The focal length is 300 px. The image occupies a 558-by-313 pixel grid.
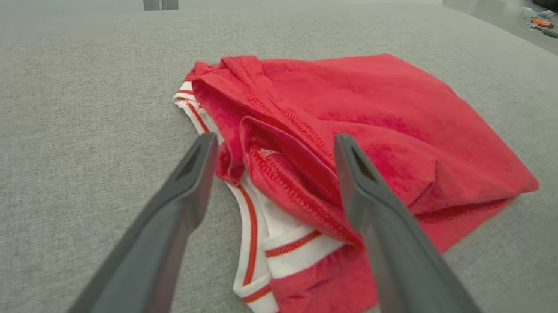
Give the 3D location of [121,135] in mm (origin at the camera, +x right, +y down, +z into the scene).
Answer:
(-106, -14, 191)

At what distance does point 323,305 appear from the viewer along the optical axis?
0.456 ft

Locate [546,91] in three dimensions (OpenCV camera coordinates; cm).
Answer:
(31.7, -7.6, 34.2)

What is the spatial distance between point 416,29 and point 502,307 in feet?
1.230

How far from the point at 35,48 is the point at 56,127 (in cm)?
12.9

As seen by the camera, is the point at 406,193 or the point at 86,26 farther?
the point at 86,26

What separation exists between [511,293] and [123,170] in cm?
24.3

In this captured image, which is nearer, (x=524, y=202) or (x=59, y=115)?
(x=59, y=115)

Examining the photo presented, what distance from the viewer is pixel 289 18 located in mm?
377

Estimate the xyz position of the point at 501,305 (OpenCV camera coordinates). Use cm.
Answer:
(12.7, 8.5, 17.5)

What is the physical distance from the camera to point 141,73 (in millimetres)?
240

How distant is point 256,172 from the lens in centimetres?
14.1

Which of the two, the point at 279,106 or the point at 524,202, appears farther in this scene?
the point at 524,202

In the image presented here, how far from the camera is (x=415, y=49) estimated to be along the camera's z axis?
1.177 ft

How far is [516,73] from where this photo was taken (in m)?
0.366

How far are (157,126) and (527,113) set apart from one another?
1.168ft

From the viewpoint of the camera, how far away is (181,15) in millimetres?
350

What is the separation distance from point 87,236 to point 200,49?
200mm

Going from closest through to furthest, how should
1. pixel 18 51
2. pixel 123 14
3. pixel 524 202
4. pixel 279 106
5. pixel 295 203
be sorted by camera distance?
pixel 295 203 → pixel 279 106 → pixel 524 202 → pixel 18 51 → pixel 123 14

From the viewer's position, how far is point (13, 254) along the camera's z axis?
0.447 feet

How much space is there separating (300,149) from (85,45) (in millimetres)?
255

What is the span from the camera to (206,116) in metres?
0.205

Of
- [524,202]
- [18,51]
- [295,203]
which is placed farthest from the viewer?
[18,51]
